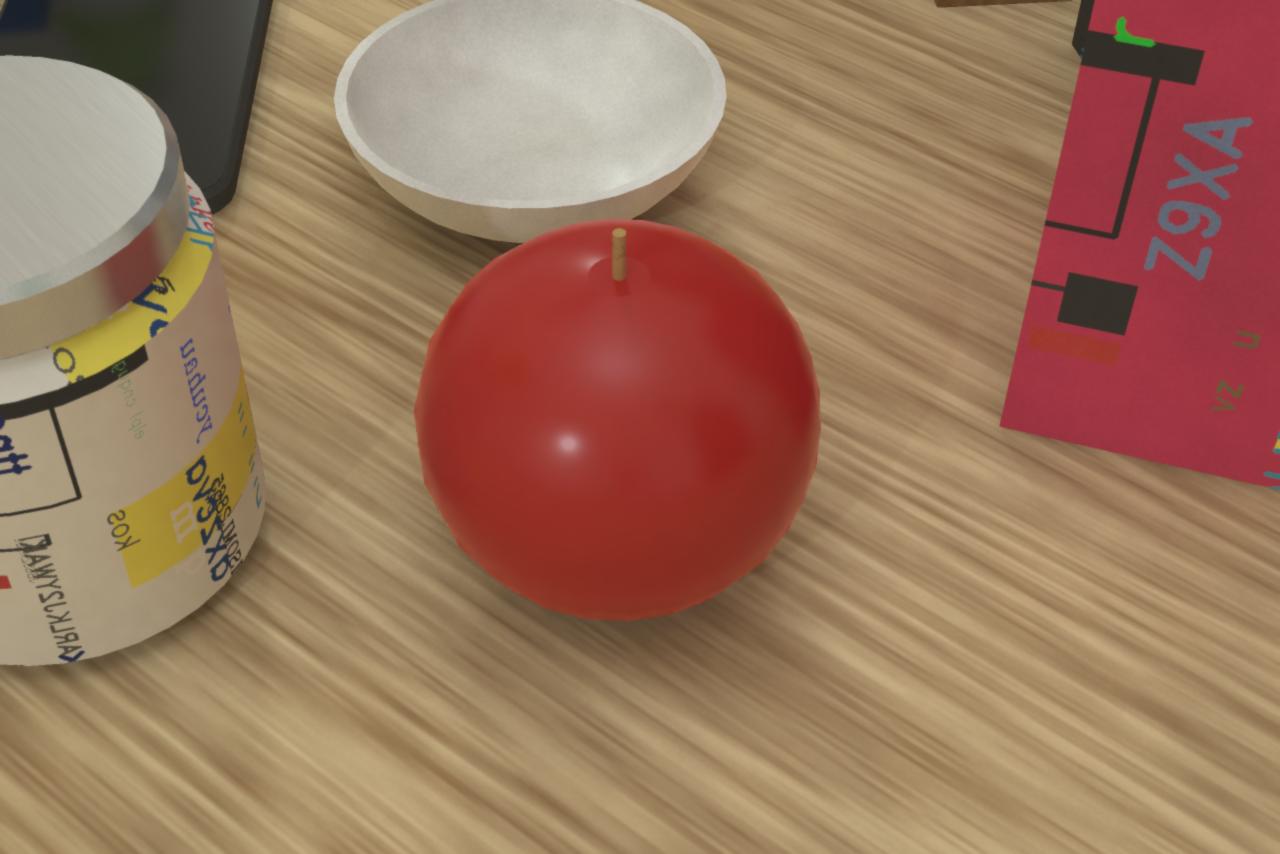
The distance between the camera and the spot at pixel (1026, 321) comes out to 37.7 cm.
With the spot at pixel (50, 597) set to zero depth, the spot at pixel (420, 343) sits at 9.0 cm.
The distance from the camera to the bowl at pixel (530, 111) is 47.9 cm.
From the bowl at pixel (530, 111) to the spot at pixel (420, 343) it is 9.3 cm.
The distance between the lens and the spot at pixel (1048, 185) is 46.6 cm.
